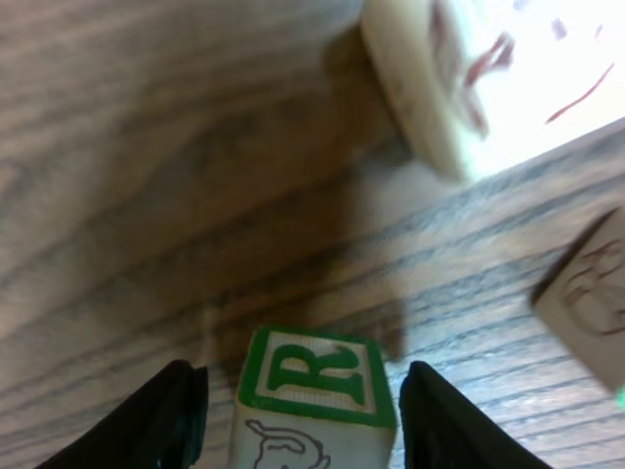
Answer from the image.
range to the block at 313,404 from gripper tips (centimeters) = 1.7
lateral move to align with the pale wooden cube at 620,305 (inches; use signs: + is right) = 2.4
